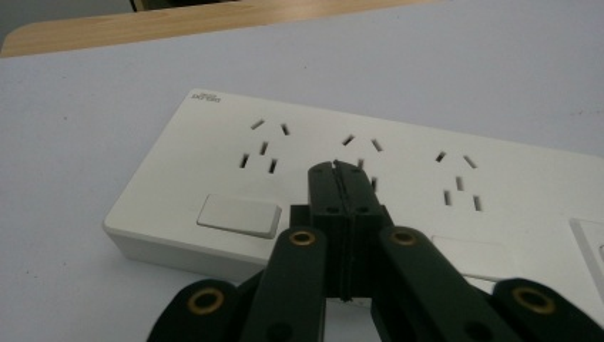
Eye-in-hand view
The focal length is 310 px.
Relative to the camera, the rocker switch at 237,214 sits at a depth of 12 cm.
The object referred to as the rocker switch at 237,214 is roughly 3 cm long.
